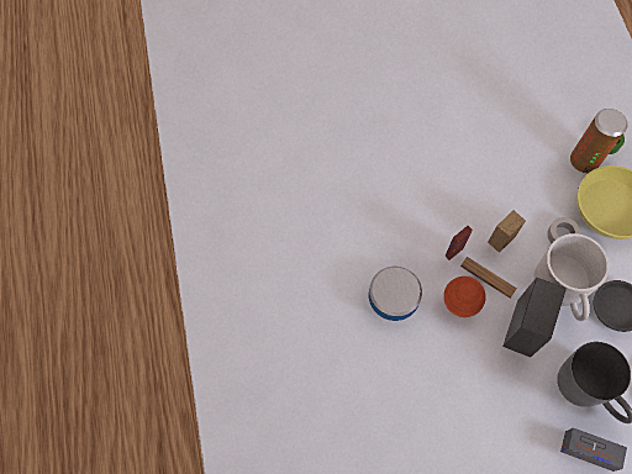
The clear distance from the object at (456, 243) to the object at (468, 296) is 4.3 cm.
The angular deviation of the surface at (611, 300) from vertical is 90°.
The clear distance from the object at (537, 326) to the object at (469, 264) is 1.1 cm.
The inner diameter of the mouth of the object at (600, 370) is 8.6 cm.
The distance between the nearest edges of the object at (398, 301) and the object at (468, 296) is 3.4 cm.
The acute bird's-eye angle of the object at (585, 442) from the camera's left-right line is 21°.
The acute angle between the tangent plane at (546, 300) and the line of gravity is 90°.
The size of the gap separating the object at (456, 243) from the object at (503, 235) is 4.4 cm.
